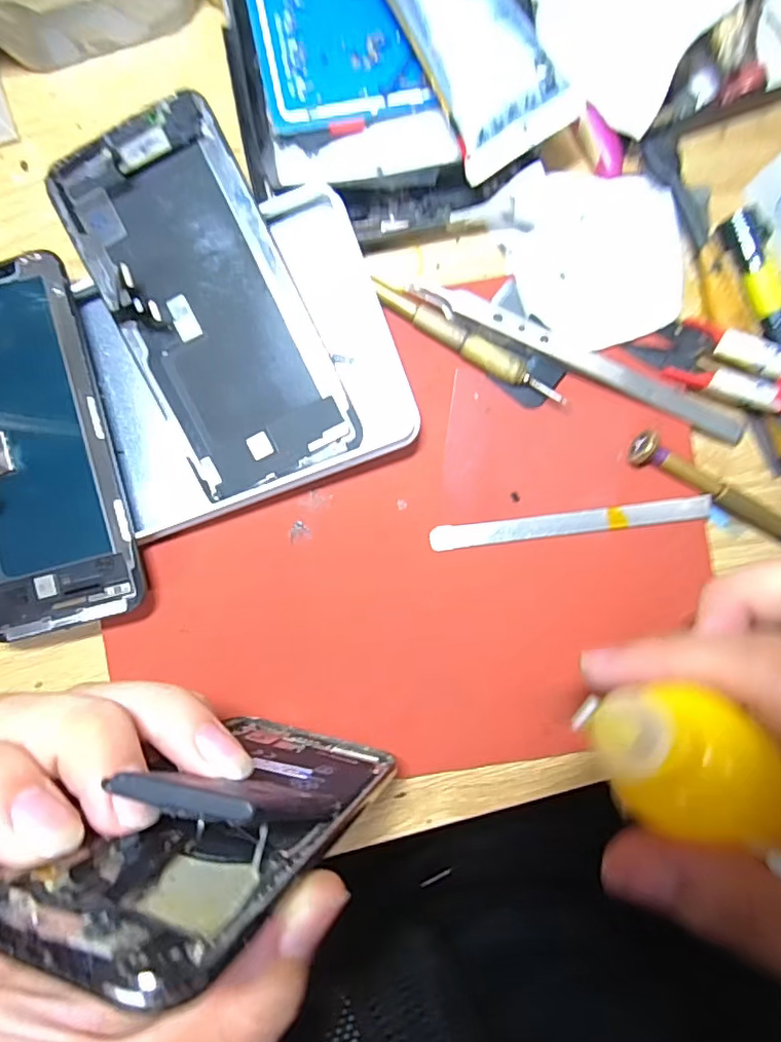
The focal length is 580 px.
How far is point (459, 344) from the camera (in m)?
0.22
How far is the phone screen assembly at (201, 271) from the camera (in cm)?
21.5
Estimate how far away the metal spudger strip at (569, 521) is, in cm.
23.4
